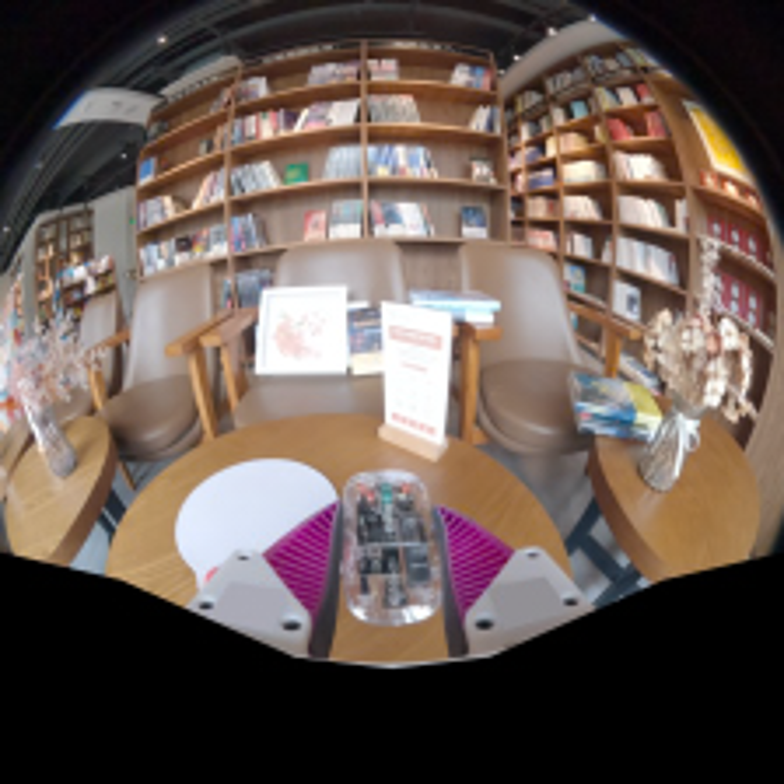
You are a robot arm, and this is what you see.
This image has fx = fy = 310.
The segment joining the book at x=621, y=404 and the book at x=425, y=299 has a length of 53 cm.
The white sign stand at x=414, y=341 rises 21 cm from the tabletop.
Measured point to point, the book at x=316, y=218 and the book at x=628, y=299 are 237 cm apart.
